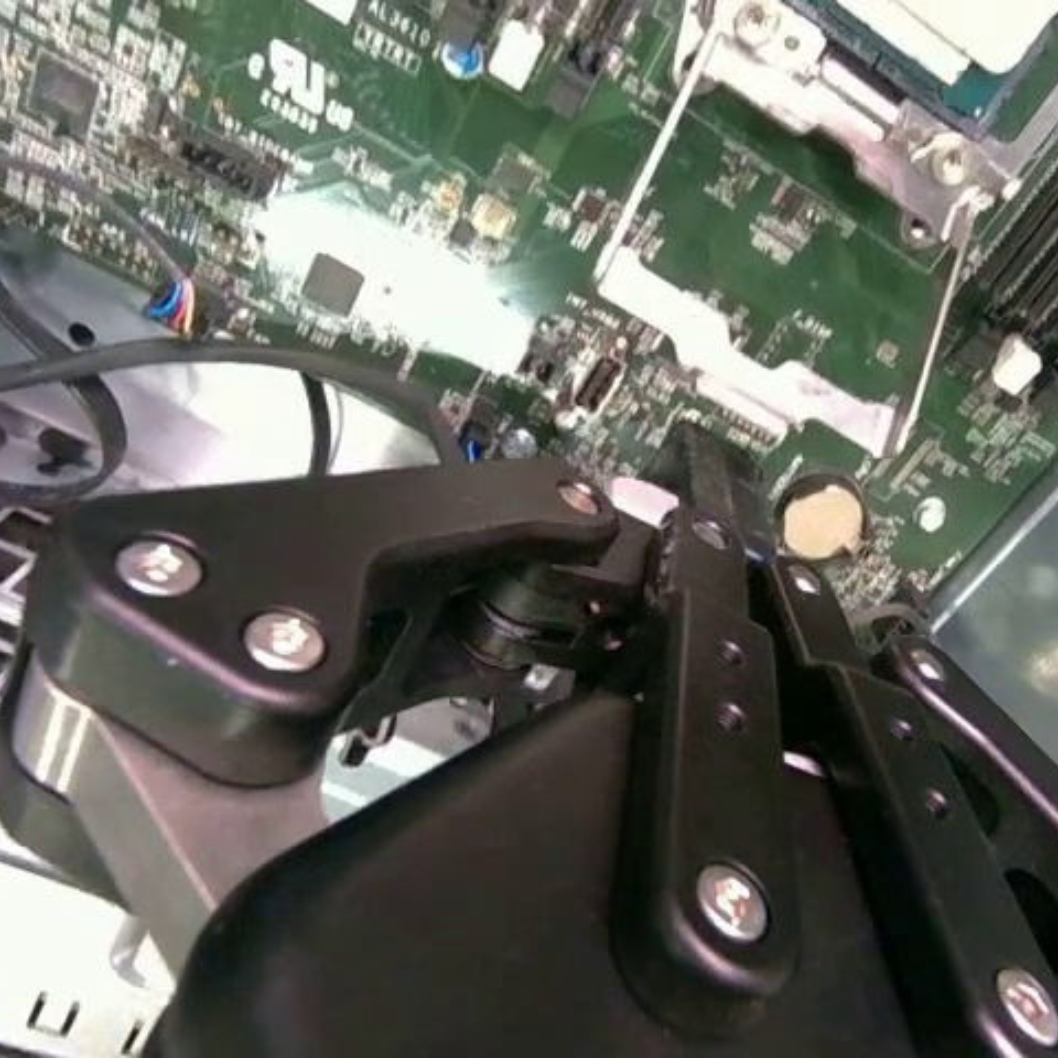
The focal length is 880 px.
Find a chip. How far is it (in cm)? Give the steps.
Pixel: (331, 285)
Endpoints: (309, 273), (356, 296)
Apparent span = √((356 − 309)² + (296 − 273)²) = 52 px
Actual span ≈ 1.1 cm
Depth = focal length × actual span ÷ apparent span = 880 × 1.1 ÷ 52 = 18.6 cm
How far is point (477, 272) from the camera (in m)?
0.19
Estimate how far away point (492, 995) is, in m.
0.06
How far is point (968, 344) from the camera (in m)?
0.18
